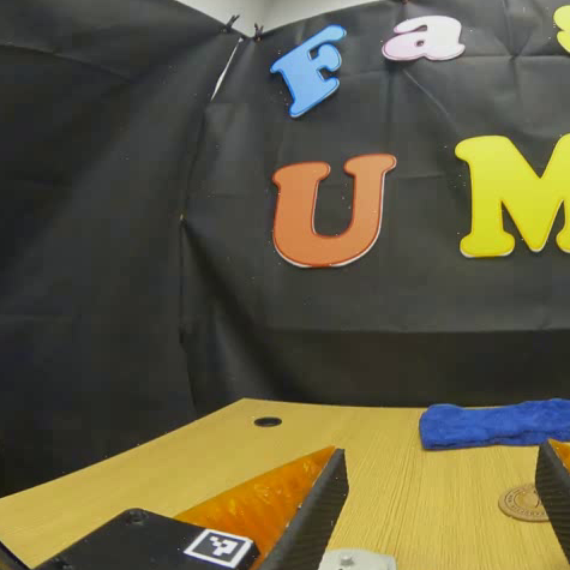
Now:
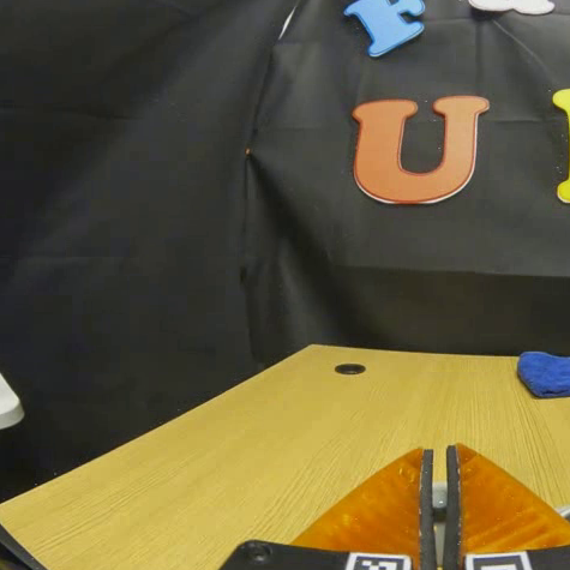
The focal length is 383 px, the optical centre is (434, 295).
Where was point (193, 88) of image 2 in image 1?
[132, 156]
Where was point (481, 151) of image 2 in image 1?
[388, 210]
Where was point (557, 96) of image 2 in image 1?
[460, 147]
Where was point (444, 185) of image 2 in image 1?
[353, 247]
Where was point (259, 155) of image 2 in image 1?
[191, 221]
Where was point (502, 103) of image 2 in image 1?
[408, 159]
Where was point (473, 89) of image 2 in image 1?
[382, 146]
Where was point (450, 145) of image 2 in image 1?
[359, 206]
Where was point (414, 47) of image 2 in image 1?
[330, 105]
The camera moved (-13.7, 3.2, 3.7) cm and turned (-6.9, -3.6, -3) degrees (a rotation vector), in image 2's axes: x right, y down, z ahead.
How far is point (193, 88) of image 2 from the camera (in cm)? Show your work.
Match in image 1: (132, 156)
Lens distortion: too large to triangulate
Depth ≈ 65.4 cm
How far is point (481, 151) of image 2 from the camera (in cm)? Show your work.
Match in image 1: (388, 210)
Lens distortion: too large to triangulate
Depth ≈ 74.0 cm
